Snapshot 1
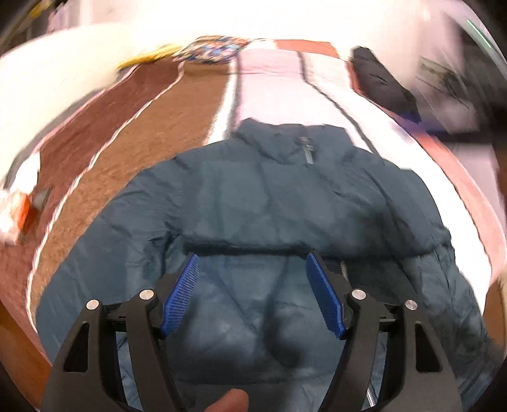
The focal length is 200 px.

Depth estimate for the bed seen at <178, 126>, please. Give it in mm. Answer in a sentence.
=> That's 439mm.
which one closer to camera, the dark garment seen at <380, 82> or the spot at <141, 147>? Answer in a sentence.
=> That's the spot at <141, 147>.
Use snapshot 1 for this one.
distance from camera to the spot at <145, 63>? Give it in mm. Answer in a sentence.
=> That's 803mm.
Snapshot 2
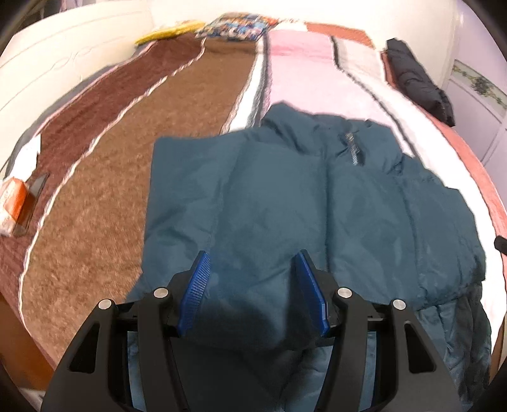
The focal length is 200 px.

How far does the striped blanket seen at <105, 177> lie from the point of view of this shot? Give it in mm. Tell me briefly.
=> Close to 227mm.
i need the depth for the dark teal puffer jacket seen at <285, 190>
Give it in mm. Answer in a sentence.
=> I'd estimate 143mm.
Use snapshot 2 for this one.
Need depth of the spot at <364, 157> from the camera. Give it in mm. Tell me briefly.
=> Approximately 230mm.
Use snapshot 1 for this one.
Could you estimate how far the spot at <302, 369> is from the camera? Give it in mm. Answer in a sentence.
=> That's 137mm.
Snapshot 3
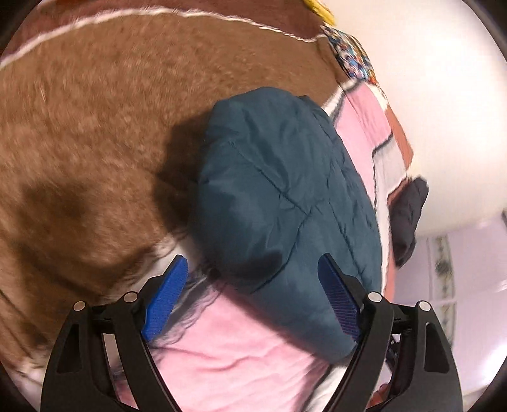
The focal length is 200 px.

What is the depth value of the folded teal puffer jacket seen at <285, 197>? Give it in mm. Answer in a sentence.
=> That's 144mm.
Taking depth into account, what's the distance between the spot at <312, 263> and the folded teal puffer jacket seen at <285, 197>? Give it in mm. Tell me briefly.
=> Best guess: 58mm.
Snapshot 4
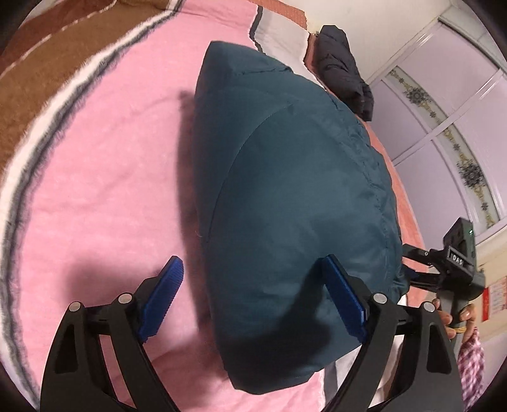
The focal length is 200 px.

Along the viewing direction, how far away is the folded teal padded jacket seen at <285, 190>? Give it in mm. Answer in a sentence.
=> Its depth is about 111mm.
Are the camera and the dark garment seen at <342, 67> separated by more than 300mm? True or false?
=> true
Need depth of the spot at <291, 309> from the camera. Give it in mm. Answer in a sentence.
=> It's about 98mm away.
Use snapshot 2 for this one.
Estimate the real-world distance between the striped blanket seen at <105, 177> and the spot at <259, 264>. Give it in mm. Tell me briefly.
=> About 258mm, straight-line.
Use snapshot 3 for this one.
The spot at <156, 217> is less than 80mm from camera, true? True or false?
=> false
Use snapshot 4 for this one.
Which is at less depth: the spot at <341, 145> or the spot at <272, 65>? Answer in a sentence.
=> The closer one is the spot at <341, 145>.
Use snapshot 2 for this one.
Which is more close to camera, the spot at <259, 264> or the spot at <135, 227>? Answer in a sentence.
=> That's the spot at <259, 264>.
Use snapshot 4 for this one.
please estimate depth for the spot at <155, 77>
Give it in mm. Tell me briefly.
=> Roughly 212mm from the viewpoint.
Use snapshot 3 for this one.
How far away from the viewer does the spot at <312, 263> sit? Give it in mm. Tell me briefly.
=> Close to 146mm.
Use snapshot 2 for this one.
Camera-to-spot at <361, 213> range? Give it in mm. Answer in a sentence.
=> It's 137mm away.
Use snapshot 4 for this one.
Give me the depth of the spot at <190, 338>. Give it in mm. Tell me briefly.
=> Roughly 122mm.
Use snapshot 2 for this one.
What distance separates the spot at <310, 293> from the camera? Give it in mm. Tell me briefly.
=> About 84mm from the camera.
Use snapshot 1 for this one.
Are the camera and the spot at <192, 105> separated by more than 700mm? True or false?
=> false
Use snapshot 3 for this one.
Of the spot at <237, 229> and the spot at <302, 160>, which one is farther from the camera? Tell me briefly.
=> The spot at <302, 160>, I'd say.
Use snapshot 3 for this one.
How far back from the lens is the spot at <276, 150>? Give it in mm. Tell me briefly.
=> 141mm.
